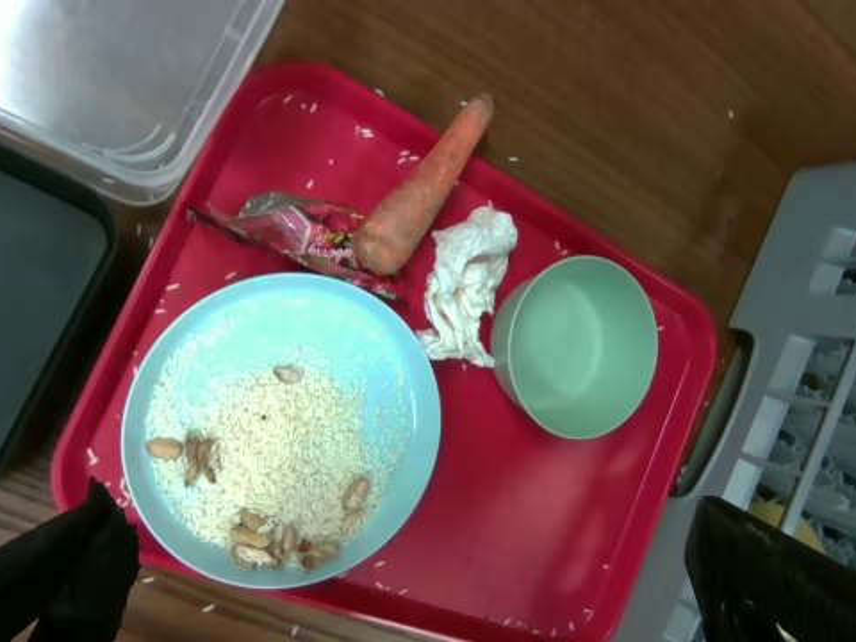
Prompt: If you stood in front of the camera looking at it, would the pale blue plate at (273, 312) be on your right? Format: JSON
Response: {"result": "yes"}

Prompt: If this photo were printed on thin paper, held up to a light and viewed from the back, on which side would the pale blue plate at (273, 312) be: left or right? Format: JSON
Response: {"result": "right"}

